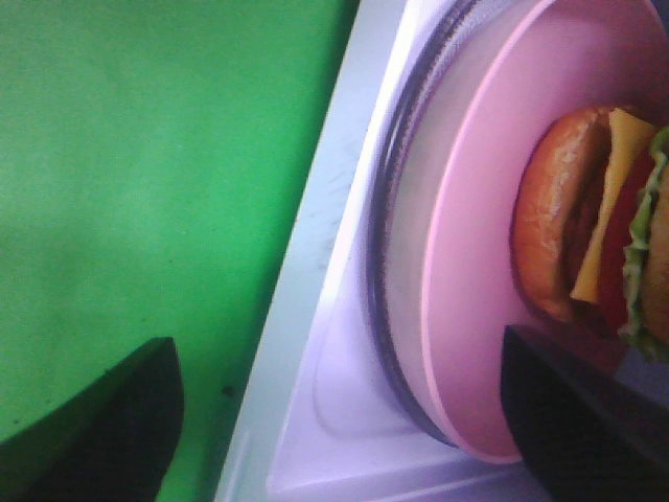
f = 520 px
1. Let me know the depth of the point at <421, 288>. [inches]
~6.4 inches.
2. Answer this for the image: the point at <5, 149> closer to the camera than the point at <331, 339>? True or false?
True.
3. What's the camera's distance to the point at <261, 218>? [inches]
~8.5 inches.
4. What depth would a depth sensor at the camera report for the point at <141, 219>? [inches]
~7.3 inches.
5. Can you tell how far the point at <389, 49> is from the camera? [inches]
~7.4 inches.
